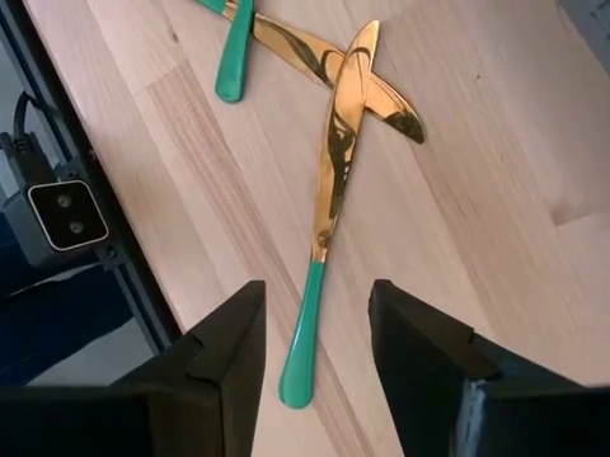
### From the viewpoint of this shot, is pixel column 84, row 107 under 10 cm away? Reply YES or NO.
NO

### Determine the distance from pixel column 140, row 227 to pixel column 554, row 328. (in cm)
The distance is about 25.5 cm.

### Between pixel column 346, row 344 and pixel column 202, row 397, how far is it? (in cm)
21.8 cm or so.

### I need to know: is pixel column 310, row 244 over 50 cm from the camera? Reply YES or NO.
NO

